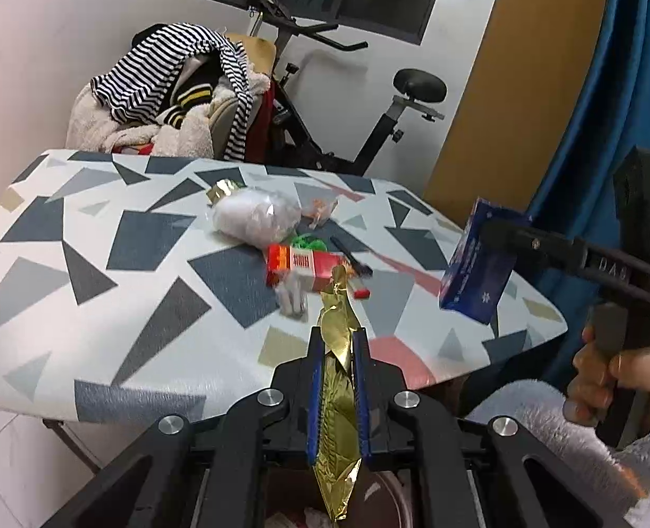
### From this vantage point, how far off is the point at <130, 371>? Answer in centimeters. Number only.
23

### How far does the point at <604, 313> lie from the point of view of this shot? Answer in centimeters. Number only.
16

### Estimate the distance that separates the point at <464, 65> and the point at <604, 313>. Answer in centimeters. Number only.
135

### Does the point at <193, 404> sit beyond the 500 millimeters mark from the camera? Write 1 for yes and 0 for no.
0

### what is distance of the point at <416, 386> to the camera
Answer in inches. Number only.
12

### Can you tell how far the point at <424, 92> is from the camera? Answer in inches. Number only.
39

